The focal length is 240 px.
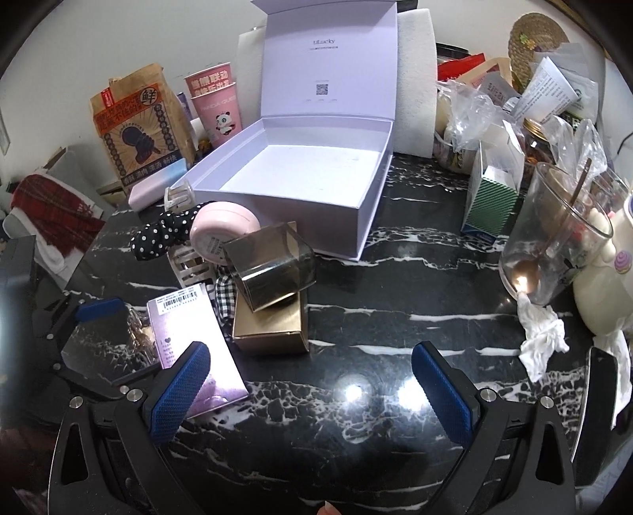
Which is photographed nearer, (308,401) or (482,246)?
(308,401)

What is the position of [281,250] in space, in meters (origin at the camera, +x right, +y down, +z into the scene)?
(-0.017, -0.011, 0.133)

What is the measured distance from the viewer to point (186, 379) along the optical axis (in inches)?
3.24

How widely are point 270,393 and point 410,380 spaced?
99 mm

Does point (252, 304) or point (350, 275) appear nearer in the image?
point (252, 304)

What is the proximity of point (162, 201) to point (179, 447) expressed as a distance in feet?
1.18

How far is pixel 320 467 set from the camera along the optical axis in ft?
0.39

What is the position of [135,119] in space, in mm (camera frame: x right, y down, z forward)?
(-312, -266, 283)

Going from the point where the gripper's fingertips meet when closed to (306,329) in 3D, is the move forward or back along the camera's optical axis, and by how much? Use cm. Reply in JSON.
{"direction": "forward", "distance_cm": 3.9}

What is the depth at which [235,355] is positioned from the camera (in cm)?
17.6

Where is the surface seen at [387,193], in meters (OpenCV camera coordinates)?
(0.092, -0.094, 0.276)

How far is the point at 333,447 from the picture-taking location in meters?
0.13

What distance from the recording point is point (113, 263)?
0.27 meters

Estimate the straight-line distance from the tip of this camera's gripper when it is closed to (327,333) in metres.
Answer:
0.05

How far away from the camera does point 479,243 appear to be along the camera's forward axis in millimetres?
214

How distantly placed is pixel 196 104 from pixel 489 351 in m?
0.52

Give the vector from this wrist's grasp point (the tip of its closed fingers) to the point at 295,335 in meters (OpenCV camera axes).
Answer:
(-0.011, 0.002, 0.014)

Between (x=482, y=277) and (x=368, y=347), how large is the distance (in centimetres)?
13.1

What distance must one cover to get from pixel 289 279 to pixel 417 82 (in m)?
0.33

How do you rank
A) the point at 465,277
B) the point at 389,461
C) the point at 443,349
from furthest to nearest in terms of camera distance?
the point at 465,277
the point at 443,349
the point at 389,461

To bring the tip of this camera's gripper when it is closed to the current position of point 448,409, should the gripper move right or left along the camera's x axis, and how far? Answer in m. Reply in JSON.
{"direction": "right", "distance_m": 0.049}

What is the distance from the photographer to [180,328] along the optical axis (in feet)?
0.50

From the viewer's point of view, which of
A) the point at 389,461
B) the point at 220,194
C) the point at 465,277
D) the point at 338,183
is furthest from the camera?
the point at 338,183

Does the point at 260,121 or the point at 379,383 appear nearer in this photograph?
the point at 379,383

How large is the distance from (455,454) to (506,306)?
0.442 feet

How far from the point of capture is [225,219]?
0.479 ft

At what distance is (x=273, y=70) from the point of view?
30.6 centimetres
